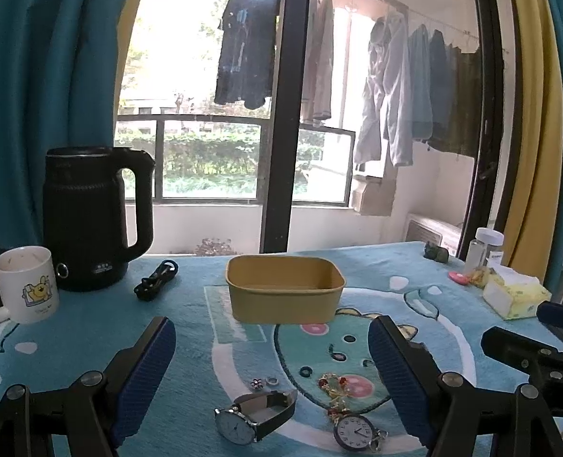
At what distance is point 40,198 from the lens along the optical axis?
44.3 centimetres

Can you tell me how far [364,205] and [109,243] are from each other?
6.965ft

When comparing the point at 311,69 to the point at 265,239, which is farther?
the point at 311,69

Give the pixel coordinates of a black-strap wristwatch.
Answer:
(255, 415)

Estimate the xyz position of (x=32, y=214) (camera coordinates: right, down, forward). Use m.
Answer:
(-0.509, -0.035, 0.448)

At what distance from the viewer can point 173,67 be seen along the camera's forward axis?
4.087ft

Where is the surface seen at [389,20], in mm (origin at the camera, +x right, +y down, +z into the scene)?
(598, -1138, 1243)

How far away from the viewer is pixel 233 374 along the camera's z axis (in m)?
0.278

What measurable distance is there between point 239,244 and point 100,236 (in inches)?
67.34

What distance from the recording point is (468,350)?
1.043 ft

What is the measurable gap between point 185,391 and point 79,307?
21.9 cm

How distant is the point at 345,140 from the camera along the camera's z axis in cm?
223.2

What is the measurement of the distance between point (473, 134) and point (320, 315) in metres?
1.020

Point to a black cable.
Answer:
(157, 280)

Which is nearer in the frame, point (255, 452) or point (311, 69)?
point (255, 452)

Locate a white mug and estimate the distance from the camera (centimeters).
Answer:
(24, 285), 26.2 centimeters

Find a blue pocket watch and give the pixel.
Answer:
(355, 432)

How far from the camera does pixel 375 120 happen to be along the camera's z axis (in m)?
1.608

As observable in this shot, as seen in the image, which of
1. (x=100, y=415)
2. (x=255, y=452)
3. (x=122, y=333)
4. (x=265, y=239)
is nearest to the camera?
(x=100, y=415)

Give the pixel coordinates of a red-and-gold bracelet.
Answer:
[336,386]

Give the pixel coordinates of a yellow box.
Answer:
(285, 288)

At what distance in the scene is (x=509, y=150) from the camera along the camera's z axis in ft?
2.812

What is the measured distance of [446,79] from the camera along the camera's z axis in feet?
3.944
